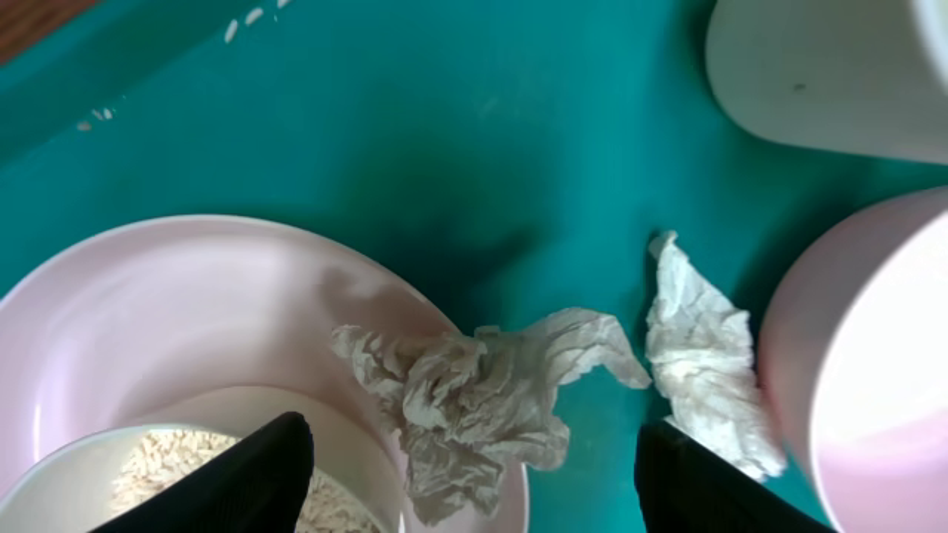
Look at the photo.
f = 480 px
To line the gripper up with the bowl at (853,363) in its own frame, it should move 5 inches right and 1 inch down.
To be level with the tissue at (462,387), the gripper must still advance 1 inch.
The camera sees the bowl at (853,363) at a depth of 6 inches.
